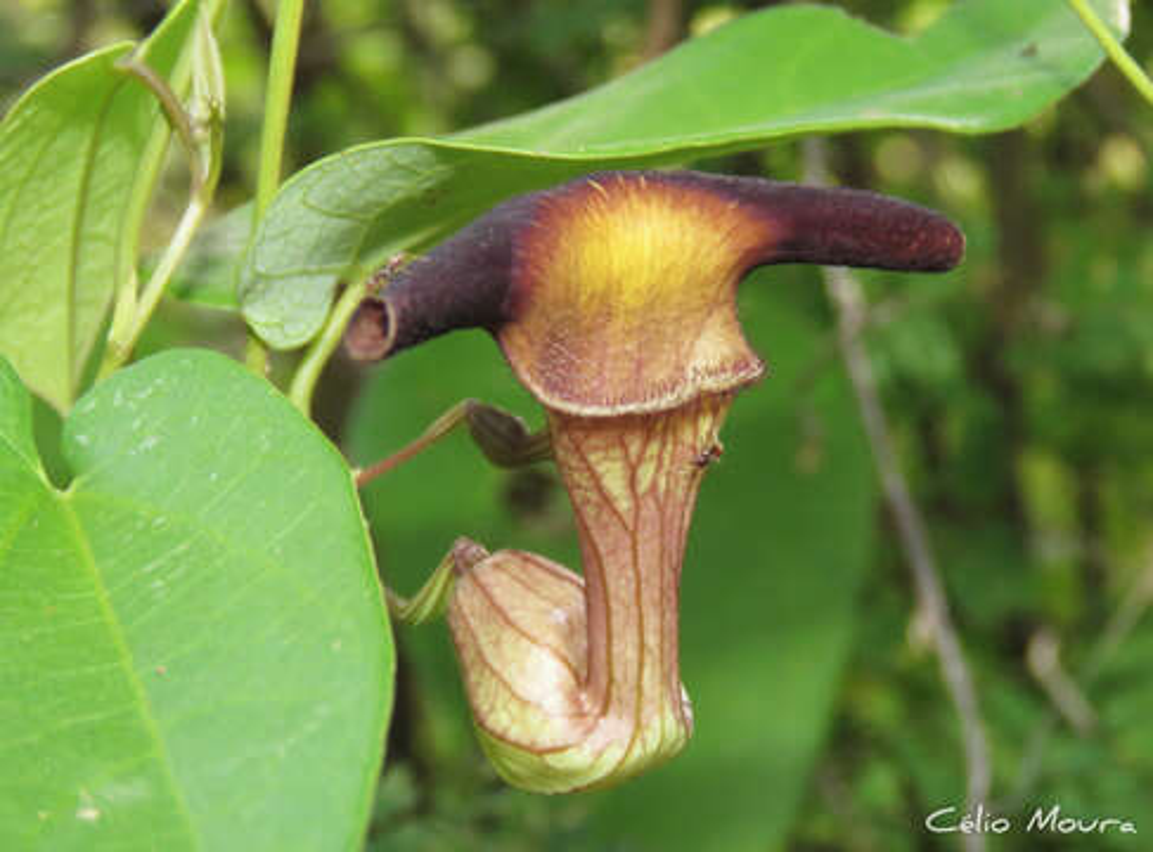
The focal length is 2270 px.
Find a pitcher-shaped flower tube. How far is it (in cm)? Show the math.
Pixel: (614, 429)
Edge pixels: (519, 784), (685, 173)
Span in the image = √((685 - 519)² + (784 - 173)²) = 633 px
Physical span ≈ 5.2 cm
Depth = focal length × physical span / span in the image = 2270 × 5.2 / 633 = 18.6 cm
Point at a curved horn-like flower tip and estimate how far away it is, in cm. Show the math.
Pixel: (638, 278)
Edge pixels: (349, 334), (950, 226)
Span in the image = √((950 - 349)² + (334 - 226)²) = 611 px
Physical span ≈ 5.0 cm
Depth = focal length × physical span / span in the image = 2270 × 5.0 / 611 = 18.6 cm
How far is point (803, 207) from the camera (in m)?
0.187
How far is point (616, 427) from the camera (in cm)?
18.8
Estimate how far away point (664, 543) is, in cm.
19.2
